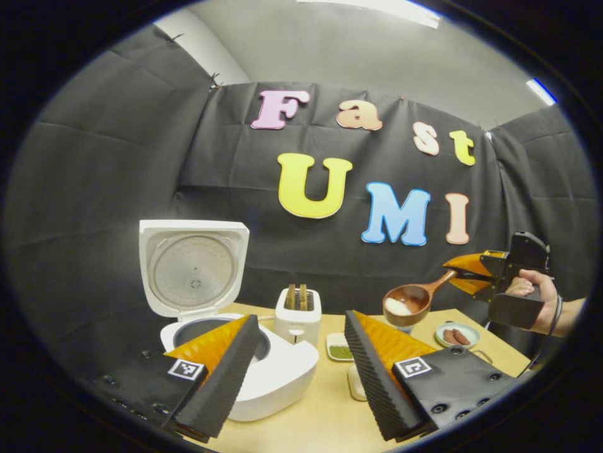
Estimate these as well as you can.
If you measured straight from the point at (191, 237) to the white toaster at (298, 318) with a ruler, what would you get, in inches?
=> 14.8in
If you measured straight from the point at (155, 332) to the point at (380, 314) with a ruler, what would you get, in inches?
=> 45.2in
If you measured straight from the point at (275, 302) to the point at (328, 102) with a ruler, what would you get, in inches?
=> 49.8in
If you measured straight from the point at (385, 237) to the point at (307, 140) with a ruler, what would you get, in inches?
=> 26.6in
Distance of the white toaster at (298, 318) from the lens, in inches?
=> 20.4in
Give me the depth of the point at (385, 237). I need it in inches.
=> 36.7in
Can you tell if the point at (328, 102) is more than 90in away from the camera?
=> No
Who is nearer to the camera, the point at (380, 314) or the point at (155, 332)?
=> The point at (155, 332)
